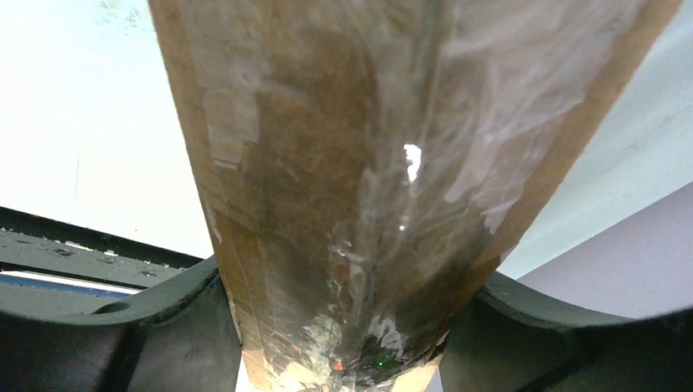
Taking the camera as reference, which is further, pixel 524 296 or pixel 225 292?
pixel 225 292

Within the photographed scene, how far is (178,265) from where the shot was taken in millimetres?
342

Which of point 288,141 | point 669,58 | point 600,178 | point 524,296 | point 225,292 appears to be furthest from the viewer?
point 600,178

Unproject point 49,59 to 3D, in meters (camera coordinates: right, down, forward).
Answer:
(-0.151, -0.070, 0.182)

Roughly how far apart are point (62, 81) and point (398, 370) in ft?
0.721

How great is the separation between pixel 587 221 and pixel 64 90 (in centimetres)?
66.2

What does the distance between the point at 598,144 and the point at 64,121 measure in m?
0.489

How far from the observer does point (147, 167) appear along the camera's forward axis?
0.814 ft

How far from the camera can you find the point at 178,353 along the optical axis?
77 millimetres

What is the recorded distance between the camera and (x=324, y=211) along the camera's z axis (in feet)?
0.224

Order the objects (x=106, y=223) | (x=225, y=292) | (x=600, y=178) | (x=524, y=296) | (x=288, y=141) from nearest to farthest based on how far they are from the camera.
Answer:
(x=288, y=141) → (x=524, y=296) → (x=225, y=292) → (x=106, y=223) → (x=600, y=178)

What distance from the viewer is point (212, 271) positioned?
0.101 m

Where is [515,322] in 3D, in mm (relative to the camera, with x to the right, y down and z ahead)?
(33, 24, 69)

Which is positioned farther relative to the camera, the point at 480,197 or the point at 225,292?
the point at 225,292

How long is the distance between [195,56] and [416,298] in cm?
6.8

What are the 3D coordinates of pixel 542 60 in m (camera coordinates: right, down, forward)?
(0.029, -0.020, 0.052)

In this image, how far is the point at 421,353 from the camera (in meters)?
0.106

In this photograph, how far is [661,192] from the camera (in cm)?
56.9

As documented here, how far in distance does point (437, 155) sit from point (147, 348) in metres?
0.062

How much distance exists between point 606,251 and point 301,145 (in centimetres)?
76.4

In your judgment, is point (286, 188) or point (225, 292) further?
point (225, 292)

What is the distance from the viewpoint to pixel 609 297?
0.621m

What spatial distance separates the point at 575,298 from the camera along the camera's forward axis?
2.138ft
